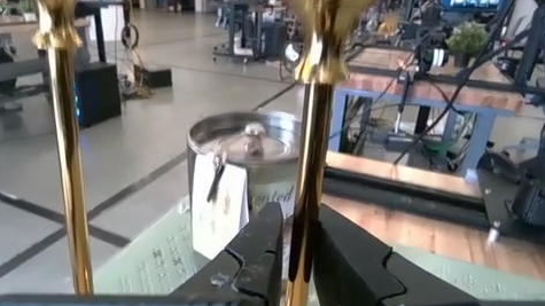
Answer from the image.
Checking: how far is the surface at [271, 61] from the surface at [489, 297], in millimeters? approx. 5400 millimeters
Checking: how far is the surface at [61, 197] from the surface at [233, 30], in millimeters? approx. 3914 millimeters
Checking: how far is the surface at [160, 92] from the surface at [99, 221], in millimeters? approx. 2409 millimeters
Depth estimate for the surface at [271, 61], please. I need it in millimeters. approx. 5432 millimeters
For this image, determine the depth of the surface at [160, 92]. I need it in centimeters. approx. 406.7 centimeters
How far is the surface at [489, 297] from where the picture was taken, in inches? approx. 8.8 inches
